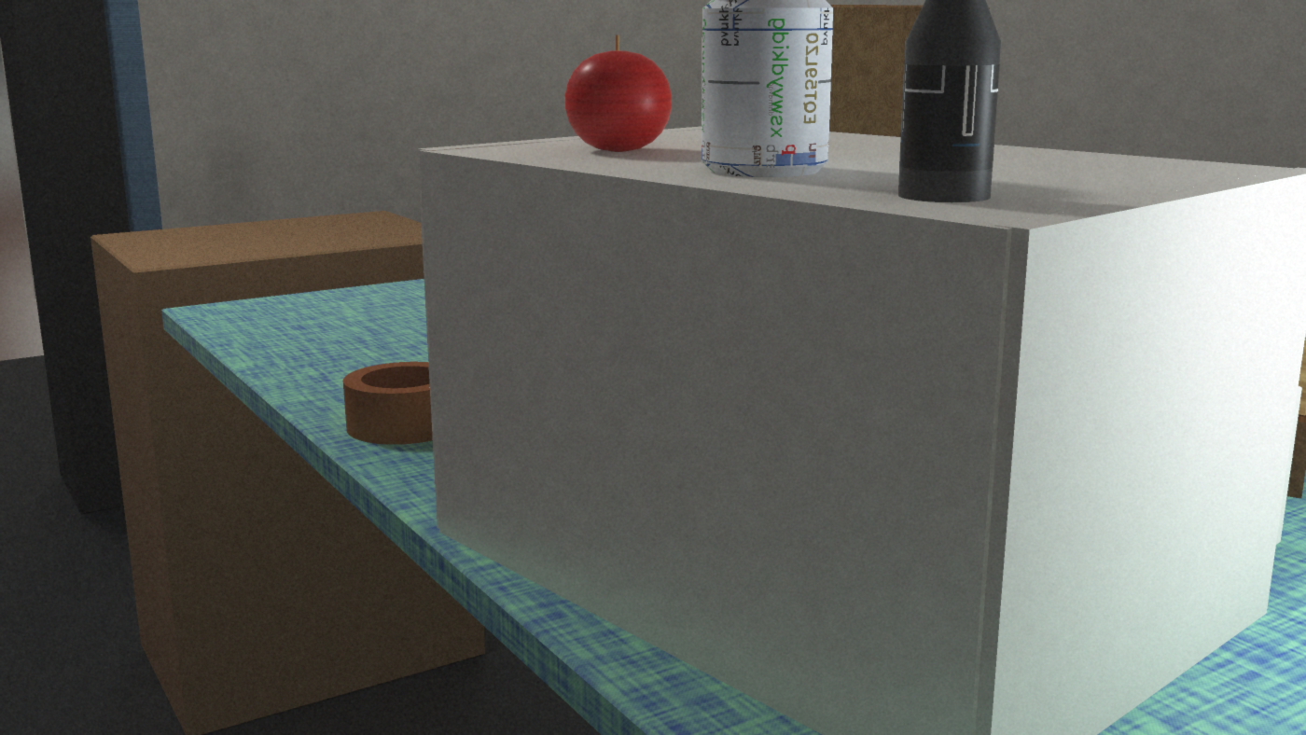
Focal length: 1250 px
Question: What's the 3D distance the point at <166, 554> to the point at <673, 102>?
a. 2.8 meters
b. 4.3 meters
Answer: a.

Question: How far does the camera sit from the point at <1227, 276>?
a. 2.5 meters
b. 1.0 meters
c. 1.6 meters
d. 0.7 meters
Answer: d.

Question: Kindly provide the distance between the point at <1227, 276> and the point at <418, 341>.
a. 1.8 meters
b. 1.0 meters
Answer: b.

